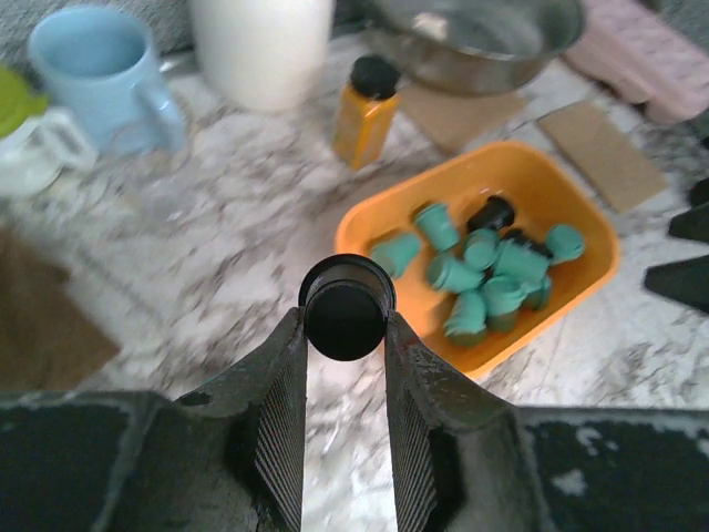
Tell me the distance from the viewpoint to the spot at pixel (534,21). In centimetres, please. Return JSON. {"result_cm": 55.7}
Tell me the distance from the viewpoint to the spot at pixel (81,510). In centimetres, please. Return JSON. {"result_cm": 3.1}
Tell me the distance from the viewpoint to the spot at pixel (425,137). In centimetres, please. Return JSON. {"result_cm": 49.0}
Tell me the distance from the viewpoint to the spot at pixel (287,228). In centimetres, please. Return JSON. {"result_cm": 40.8}
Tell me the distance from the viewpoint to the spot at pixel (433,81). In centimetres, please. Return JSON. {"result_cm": 49.2}
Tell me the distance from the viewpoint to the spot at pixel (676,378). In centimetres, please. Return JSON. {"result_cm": 41.2}
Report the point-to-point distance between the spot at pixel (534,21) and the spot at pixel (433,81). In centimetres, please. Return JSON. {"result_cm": 19.0}
